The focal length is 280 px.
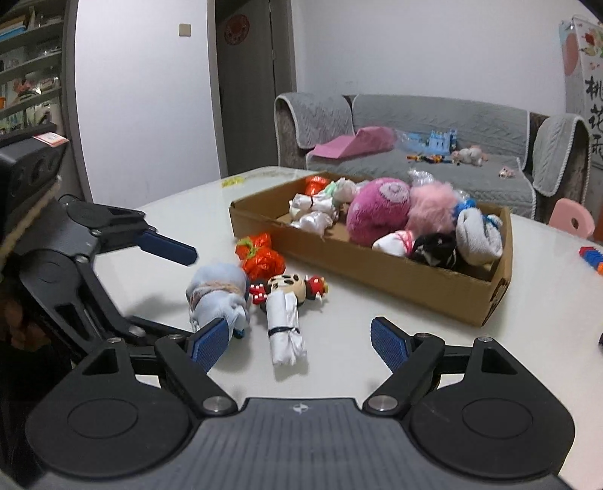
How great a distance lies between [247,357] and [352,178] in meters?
0.355

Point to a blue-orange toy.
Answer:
[591, 258]

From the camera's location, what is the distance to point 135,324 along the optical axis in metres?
0.129

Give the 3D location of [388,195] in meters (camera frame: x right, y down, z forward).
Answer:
(0.090, -0.063, 0.276)

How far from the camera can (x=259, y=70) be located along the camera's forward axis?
1975 millimetres

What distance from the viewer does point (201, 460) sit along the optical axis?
0.038 meters

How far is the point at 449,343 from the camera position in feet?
0.627

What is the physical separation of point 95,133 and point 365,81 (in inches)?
67.80

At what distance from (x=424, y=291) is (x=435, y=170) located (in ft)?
3.514

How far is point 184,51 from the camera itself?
1.202 metres

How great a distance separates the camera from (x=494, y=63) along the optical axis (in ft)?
3.420

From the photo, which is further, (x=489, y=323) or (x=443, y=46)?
(x=443, y=46)

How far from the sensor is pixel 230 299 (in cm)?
18.7

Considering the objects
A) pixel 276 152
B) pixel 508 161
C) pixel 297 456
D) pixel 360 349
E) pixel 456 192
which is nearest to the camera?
pixel 297 456

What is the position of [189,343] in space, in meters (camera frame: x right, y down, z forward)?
(-0.042, 0.033, 0.097)

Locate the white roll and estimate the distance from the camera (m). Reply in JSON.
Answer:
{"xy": [284, 324], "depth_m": 0.184}

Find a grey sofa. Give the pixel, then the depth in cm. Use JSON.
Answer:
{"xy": [433, 151], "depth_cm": 129.5}

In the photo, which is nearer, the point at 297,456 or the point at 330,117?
the point at 297,456

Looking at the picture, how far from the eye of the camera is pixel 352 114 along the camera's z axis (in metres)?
1.703

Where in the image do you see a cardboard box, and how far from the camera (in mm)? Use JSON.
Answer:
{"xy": [377, 271], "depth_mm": 234}

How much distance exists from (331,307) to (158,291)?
186 mm

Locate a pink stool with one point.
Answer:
(573, 222)
